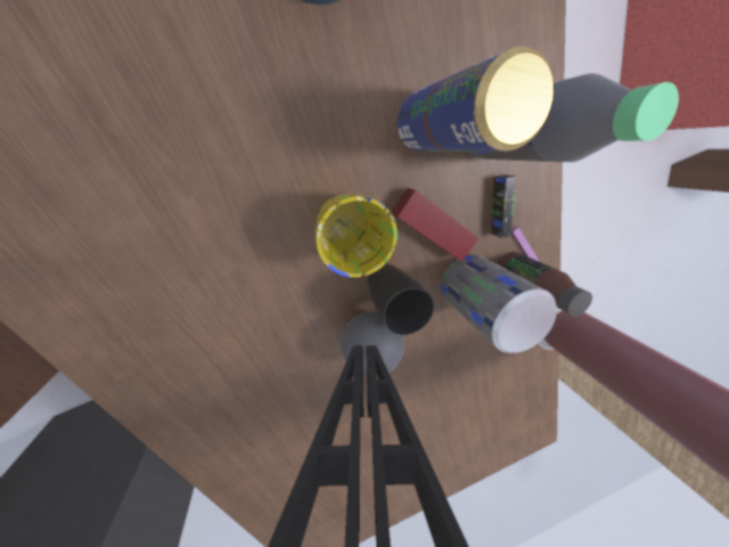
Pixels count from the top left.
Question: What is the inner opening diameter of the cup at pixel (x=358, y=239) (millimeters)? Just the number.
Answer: 65

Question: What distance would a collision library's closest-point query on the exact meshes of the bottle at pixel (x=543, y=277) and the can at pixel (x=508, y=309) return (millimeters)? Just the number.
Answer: 9

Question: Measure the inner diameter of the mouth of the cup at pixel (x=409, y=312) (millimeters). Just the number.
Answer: 51

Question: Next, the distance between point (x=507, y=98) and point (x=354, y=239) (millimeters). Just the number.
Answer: 182

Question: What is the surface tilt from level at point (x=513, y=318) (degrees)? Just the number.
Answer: 0

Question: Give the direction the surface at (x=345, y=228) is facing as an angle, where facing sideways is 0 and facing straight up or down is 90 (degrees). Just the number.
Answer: 90

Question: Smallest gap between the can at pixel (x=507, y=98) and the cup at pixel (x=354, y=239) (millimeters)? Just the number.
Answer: 64

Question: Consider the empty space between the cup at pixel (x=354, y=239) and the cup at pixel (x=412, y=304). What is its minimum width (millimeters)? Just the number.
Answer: 28

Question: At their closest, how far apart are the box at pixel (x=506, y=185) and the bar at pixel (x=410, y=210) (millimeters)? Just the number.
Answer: 33

